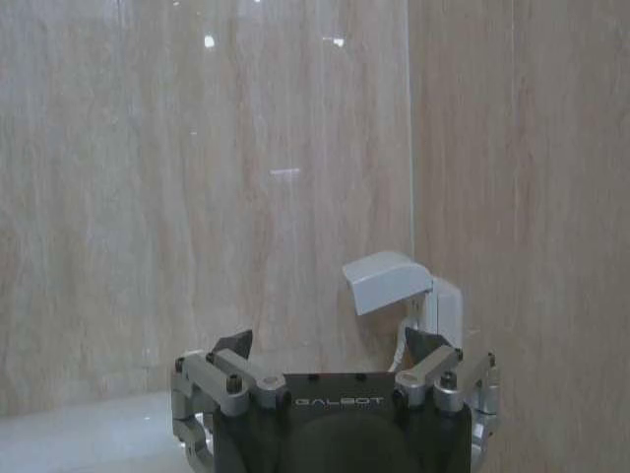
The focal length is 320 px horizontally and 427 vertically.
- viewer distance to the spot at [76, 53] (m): 0.481
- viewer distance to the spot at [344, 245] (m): 0.533
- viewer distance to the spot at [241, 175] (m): 0.514
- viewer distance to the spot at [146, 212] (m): 0.499
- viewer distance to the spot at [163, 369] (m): 0.518
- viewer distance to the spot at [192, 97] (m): 0.504
